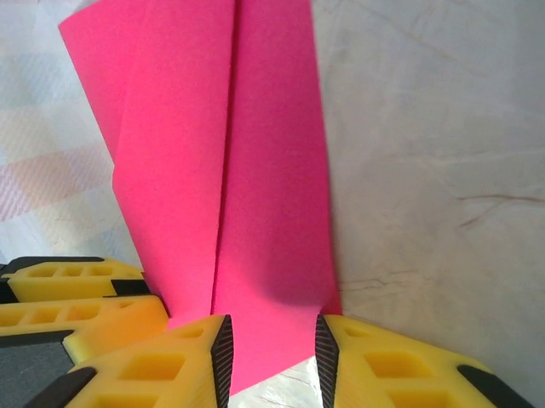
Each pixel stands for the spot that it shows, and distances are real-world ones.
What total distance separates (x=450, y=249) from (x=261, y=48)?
0.183 ft

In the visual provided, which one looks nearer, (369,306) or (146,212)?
(369,306)

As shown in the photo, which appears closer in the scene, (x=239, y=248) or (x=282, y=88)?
(x=282, y=88)

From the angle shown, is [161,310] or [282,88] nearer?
[282,88]

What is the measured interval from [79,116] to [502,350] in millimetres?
164

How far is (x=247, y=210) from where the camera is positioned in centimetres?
9.4

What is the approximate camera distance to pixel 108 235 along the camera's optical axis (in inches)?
6.99

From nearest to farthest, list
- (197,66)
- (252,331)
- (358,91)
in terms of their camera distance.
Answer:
(358,91) < (197,66) < (252,331)

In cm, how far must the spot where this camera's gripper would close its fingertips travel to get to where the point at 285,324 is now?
1.2

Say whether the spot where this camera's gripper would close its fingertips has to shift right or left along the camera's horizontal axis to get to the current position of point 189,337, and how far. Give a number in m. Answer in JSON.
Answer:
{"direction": "left", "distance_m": 0.019}

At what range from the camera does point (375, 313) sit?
0.08 metres

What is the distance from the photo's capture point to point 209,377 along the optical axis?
6.6cm

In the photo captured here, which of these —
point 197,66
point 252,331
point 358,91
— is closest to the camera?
point 358,91

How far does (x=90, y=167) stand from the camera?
0.16 metres

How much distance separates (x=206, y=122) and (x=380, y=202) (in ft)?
0.16

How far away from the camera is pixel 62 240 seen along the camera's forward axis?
0.802 feet

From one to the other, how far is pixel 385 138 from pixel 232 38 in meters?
0.04

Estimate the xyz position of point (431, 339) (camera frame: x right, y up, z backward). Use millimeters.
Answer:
(36, -30, -73)

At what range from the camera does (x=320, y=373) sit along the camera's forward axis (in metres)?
0.09

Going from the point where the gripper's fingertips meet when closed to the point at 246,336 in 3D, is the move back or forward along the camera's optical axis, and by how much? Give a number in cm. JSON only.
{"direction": "forward", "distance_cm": 3.0}

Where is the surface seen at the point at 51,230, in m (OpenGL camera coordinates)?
(-0.166, -0.019, -0.254)

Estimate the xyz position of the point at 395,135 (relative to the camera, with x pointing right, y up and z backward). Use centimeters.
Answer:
(2.3, 1.3, -6.1)

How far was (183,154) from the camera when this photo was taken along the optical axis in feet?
0.33

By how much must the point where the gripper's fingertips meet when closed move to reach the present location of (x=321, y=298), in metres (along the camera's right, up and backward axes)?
(0.013, 0.010, 0.003)

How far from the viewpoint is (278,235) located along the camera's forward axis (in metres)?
0.09

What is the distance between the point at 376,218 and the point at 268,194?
2.9 cm

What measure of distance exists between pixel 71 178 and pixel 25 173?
0.09 m
